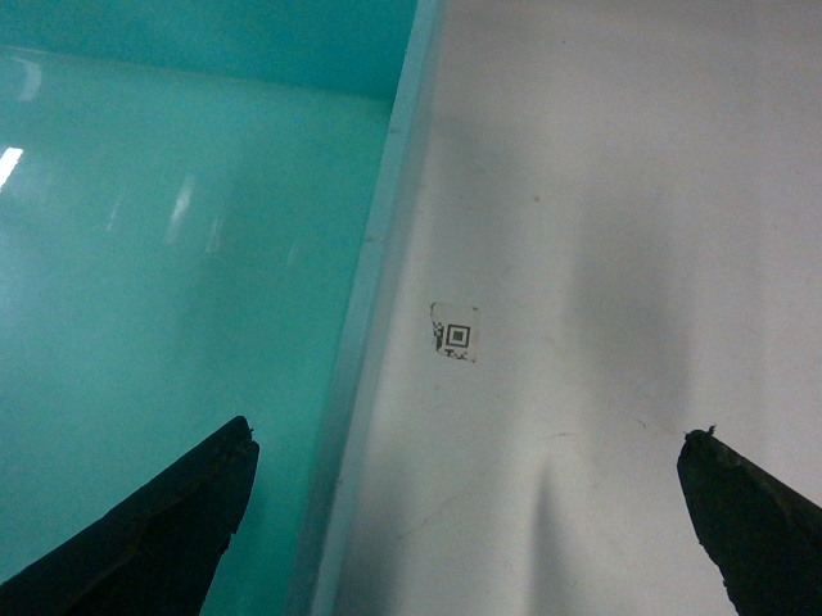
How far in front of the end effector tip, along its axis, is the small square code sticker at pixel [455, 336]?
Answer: 76 mm
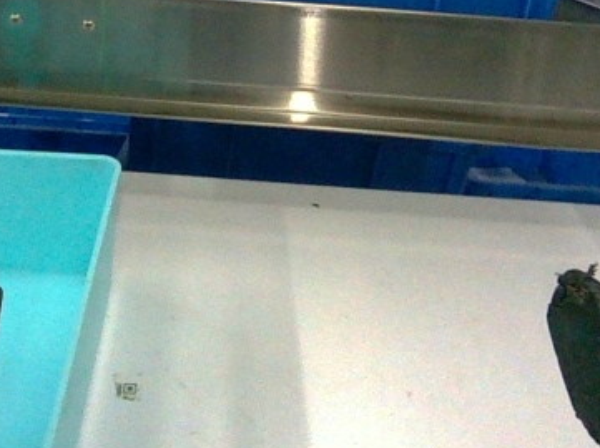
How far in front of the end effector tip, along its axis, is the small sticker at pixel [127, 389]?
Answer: 192 mm
